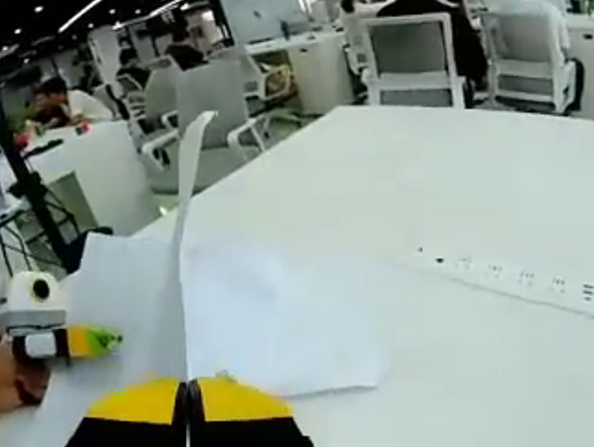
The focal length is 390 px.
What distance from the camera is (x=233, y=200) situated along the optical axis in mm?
500

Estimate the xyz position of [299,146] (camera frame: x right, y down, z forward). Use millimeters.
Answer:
(7, -122, 621)

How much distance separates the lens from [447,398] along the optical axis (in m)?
0.202

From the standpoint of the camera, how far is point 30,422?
0.224 meters

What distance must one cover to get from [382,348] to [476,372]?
0.223ft

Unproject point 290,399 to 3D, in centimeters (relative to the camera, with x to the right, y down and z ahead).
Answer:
(0.1, 11.2, 23.3)

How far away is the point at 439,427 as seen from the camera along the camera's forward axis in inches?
7.34

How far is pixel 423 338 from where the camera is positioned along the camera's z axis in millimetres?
244

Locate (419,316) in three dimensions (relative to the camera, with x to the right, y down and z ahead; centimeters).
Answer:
(9.0, 6.5, 26.3)

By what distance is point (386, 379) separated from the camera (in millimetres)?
226

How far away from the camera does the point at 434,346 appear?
23.7cm

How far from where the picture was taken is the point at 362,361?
245 mm

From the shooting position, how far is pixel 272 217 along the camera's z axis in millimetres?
439
